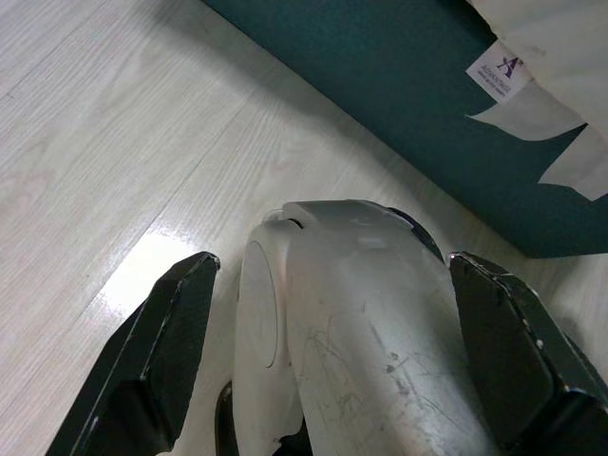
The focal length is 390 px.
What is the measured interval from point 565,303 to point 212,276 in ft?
2.271

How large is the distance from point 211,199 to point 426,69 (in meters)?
0.283

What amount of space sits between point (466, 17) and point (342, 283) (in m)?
0.291

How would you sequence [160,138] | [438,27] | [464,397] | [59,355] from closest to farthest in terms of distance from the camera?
1. [464,397]
2. [438,27]
3. [59,355]
4. [160,138]

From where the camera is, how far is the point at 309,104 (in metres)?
0.536

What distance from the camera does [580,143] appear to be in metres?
0.339

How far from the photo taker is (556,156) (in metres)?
0.376

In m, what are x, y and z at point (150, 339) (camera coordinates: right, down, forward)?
(-0.029, 0.021, 0.071)

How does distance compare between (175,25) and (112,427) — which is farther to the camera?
(175,25)

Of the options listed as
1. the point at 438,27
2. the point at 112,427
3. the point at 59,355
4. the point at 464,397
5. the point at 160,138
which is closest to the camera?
the point at 112,427

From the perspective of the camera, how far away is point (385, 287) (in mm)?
131

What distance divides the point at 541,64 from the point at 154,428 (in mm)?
335

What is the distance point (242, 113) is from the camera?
504 mm

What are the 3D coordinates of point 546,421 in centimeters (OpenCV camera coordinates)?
(4.3, 3.5, 6.8)

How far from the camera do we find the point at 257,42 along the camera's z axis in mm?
520

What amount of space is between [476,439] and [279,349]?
0.361 feet

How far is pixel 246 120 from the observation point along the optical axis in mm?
504

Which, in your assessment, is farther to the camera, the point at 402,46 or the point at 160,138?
the point at 160,138

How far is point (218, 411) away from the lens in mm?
402

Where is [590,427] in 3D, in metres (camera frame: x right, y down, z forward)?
(0.050, 0.035, 0.066)

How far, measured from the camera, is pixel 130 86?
46.9cm

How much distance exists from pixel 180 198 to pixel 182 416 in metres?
0.411

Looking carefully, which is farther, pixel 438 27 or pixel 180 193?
pixel 180 193
